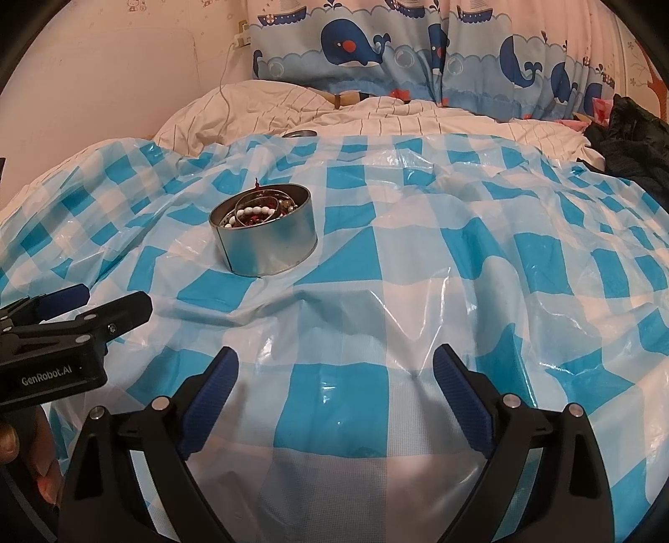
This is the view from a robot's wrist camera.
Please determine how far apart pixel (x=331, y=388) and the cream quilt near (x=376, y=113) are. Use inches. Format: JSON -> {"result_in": 31.9}
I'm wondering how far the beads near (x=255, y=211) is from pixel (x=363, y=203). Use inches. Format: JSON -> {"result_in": 4.8}
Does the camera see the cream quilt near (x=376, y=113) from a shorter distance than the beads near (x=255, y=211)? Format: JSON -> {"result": false}
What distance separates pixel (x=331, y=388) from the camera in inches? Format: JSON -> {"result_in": 5.2}
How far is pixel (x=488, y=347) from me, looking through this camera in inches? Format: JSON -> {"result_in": 4.6}
